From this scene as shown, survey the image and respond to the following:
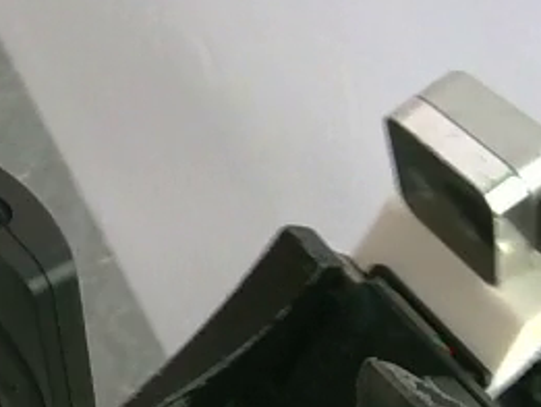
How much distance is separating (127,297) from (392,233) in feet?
1.882

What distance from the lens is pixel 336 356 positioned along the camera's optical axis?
0.791 ft

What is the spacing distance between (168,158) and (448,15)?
0.287m

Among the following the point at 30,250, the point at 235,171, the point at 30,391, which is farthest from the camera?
the point at 235,171

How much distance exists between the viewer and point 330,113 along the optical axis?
79.4cm

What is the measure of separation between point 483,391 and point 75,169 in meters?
0.671

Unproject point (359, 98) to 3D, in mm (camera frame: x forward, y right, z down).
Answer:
(788, 79, -95)

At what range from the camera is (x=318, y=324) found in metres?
0.248

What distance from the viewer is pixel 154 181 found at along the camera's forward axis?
2.712 feet

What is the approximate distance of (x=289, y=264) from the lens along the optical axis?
9.56 inches

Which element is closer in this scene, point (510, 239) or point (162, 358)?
point (510, 239)

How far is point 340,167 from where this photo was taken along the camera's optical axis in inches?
31.40

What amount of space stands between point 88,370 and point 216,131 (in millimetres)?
681

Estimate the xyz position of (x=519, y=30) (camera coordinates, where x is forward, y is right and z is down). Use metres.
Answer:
(0.757, 0.209, -0.146)

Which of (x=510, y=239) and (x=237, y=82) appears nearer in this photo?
(x=510, y=239)

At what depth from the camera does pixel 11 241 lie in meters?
0.125

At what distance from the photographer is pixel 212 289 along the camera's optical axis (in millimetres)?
828

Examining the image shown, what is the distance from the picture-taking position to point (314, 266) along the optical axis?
0.239m

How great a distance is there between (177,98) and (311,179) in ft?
0.508

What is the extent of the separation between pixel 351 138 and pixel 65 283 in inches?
26.82

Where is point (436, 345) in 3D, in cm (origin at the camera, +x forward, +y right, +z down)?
(22.3, 4.3, 3.8)

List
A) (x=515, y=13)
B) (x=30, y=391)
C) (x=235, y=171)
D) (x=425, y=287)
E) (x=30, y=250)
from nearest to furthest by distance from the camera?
(x=30, y=250), (x=30, y=391), (x=425, y=287), (x=515, y=13), (x=235, y=171)

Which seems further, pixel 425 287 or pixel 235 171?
pixel 235 171
